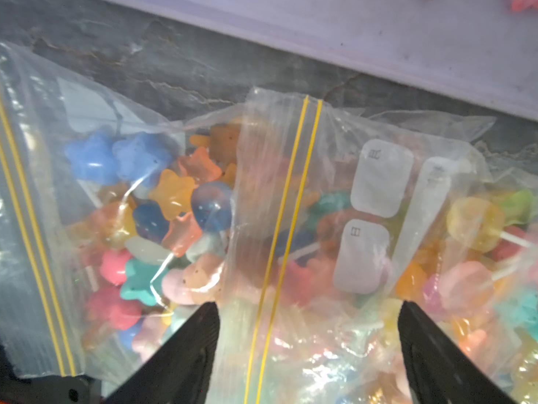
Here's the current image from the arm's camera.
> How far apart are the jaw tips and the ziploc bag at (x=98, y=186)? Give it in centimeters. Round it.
11 cm
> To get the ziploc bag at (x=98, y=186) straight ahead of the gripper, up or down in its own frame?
up
